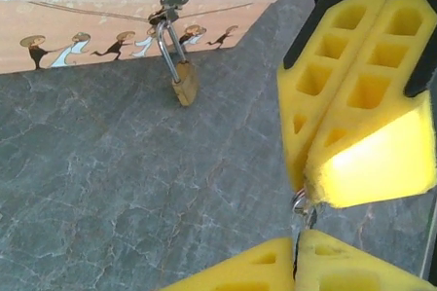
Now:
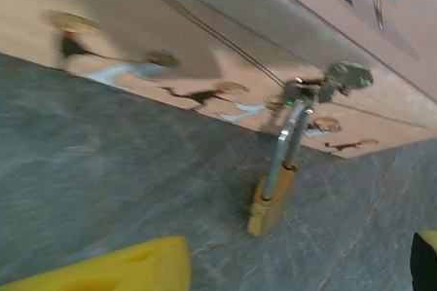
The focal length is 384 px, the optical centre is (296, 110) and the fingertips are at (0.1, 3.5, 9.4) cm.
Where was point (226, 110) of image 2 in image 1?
[133, 50]
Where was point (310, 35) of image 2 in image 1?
out of view
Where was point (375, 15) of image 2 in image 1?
out of view
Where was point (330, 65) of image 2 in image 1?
out of view
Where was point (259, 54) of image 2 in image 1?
[124, 12]
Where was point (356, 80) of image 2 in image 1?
out of view
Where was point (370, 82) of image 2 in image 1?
out of view
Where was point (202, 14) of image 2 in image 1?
[84, 7]
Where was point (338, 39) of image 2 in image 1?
out of view
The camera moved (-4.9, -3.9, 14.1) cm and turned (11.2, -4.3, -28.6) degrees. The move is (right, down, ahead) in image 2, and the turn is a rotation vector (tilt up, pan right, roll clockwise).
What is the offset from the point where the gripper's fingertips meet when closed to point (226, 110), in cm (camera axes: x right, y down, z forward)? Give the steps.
Same point in image 1: (133, 50)
Lens distortion: small
With the camera's turn undone = (133, 50) rotated by (-11.2, 4.3, 28.6) degrees = (197, 63)
Shift in y = 63 - 110 = -47 px
Pixels from centre = 63 - 110 = -47 px
Depth = (focal length · move down - pixels from centre · move ahead) / shift = (384 · (-3.9) - (-47) · 14.1) / (-47) = (-1497.6 - (-662.7)) / (-47) = -834.9 / (-47) = 17.8 cm
Right of the camera = (x - centre x) · depth / focal length = (226 - 296) · 17.8 / 384 = -3.2 cm
Down from the camera = (y - centre y) · depth / focal length = (110 - 110) · 17.8 / 384 = 0.0 cm
Offset = (right, down, depth) - fingertips = (-3.2, 0.0, 17.8) - (0.1, 3.5, 9.4) = (-3.3, -3.5, 8.4) cm
Between the fingers? no
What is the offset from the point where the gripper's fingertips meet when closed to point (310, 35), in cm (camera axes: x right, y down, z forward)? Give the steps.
Same point in image 1: out of view, so can't triangulate
Depth by eye ≈ 11.5 cm
Right of the camera = (x - centre x) · depth / focal length = (310 - 296) · 11.5 / 384 = 0.4 cm
Down from the camera = (y - centre y) · depth / focal length = (35 - 110) · 11.5 / 384 = -2.2 cm
Offset = (right, down, depth) - fingertips = (0.4, -2.2, 11.5) - (0.1, 3.5, 9.4) = (0.3, -5.7, 2.1) cm
Between the fingers? no
